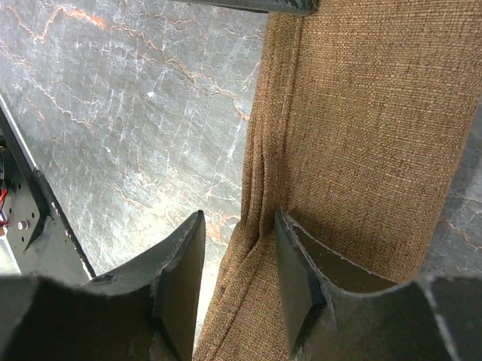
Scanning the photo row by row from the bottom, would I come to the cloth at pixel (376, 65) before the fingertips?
No

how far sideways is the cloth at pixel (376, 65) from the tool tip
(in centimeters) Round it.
Right 5 cm

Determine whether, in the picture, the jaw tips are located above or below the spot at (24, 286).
Above

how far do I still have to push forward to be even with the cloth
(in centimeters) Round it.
About 3 cm

